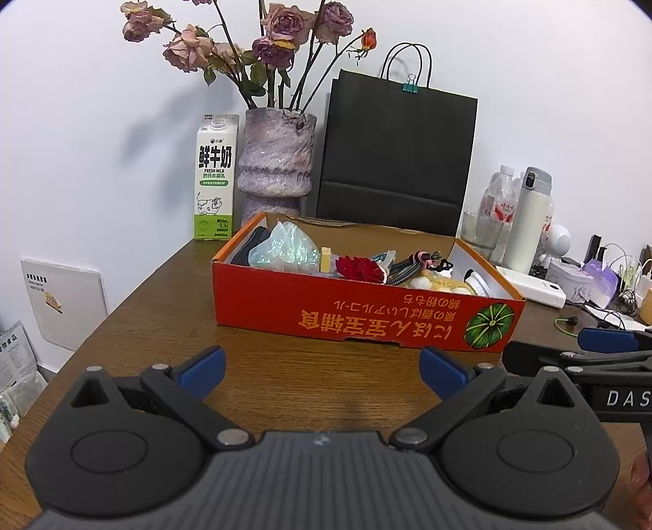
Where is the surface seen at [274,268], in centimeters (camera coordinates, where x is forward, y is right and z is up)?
(27.1, -4.4, 0.3)

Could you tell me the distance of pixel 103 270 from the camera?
672mm

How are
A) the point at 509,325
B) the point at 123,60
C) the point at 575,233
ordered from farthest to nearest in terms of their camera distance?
the point at 575,233, the point at 123,60, the point at 509,325

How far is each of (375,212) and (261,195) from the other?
19.4 cm

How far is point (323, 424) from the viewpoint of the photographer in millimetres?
203

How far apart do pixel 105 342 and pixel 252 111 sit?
1.325ft

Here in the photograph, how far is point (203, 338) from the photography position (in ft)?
0.91

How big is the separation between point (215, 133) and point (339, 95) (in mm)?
220

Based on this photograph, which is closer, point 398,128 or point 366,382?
point 366,382

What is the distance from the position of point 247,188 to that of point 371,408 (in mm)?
394

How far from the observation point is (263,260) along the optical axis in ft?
0.89

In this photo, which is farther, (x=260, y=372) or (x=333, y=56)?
(x=333, y=56)

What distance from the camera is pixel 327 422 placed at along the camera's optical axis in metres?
0.21

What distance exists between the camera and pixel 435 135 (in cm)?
46.2

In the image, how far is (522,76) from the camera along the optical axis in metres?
0.49

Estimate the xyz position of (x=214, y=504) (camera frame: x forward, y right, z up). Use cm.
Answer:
(3.8, -1.8, -3.9)

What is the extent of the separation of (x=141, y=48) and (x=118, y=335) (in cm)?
65.3

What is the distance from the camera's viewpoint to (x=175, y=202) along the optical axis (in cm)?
60.9

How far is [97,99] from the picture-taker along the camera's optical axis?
498 mm

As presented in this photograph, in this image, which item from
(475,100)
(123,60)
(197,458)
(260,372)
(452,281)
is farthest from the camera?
(123,60)

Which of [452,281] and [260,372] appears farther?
[452,281]

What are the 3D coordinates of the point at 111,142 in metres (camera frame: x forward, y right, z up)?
(0.547, -0.504, 0.308)

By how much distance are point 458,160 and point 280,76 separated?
0.33 metres
